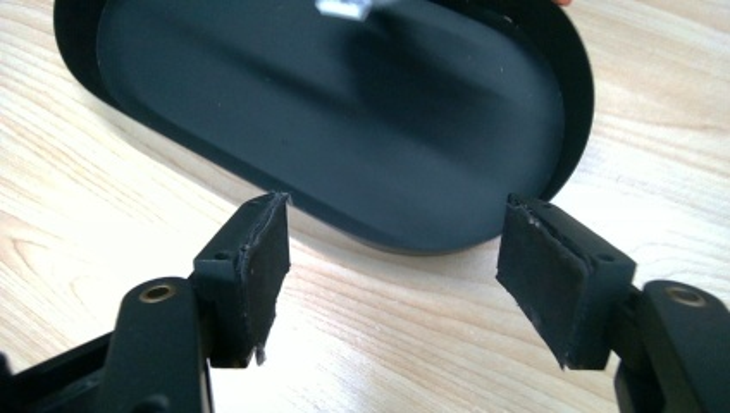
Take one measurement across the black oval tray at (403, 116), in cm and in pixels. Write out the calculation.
Actual size ≈ 23.6 cm
Opposite edges: (148, 126), (589, 126)
Apparent size = 589 − 148 = 441 px
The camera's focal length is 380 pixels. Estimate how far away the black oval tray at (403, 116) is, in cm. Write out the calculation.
Depth = focal length × actual size / apparent size = 380 × 23.6 / 441 = 20.3 cm
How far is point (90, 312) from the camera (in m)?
0.20
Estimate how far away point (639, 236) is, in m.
0.18
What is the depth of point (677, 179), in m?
0.18
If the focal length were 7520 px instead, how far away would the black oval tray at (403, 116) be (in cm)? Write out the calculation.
Depth = focal length × actual size / apparent size = 7520 × 23.6 / 441 = 402.4 cm
